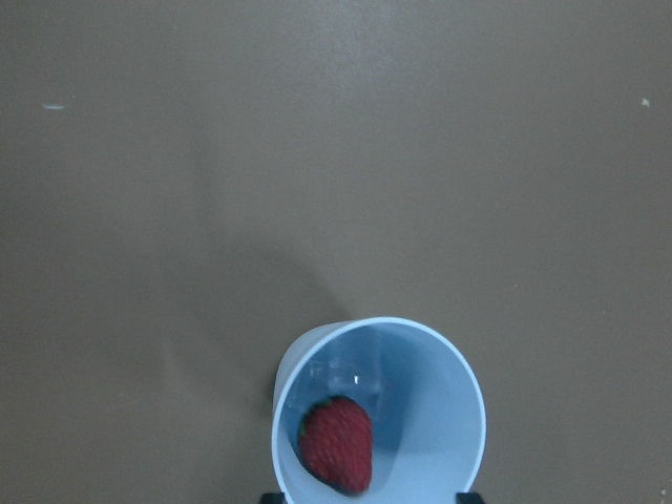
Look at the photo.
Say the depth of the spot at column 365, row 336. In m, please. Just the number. 0.238
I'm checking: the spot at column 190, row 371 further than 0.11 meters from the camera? yes
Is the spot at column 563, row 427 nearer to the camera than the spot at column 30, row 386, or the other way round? spot at column 30, row 386
